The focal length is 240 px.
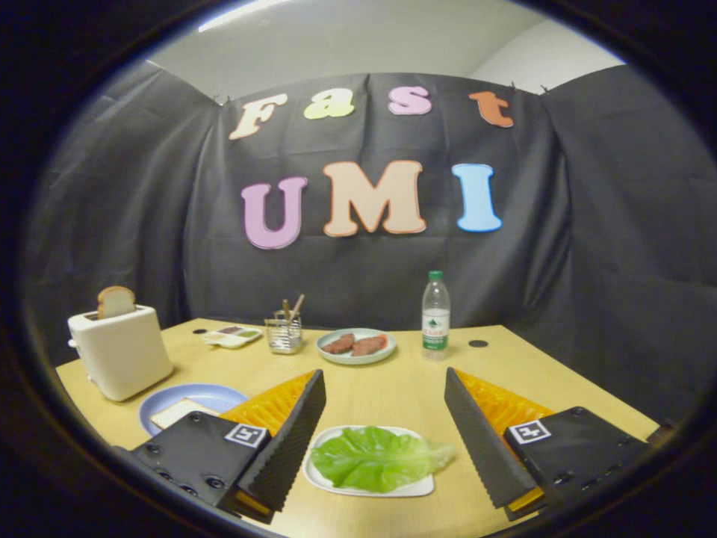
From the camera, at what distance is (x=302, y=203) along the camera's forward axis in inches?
38.05

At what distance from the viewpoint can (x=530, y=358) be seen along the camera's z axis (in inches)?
17.84

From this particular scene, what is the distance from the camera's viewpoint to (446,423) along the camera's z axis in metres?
0.294

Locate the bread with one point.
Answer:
(179,412)

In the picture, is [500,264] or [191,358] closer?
[191,358]

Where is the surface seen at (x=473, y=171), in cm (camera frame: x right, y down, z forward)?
(44.5, -45.6, 82.9)

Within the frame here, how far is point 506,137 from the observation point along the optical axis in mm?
783

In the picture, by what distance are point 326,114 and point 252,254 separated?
0.816 metres

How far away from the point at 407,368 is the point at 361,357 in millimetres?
112

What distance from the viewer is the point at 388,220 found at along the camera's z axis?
914mm

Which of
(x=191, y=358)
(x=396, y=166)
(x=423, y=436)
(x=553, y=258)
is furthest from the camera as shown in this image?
(x=396, y=166)

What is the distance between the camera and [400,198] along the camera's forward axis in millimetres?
901

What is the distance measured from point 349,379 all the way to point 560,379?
45.9 centimetres

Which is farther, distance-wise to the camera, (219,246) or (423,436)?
(219,246)

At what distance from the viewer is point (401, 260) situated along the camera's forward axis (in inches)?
35.92

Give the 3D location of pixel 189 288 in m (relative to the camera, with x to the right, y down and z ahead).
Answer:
(-0.851, 0.099, 1.005)

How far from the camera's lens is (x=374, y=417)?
0.337m

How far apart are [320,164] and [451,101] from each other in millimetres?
711
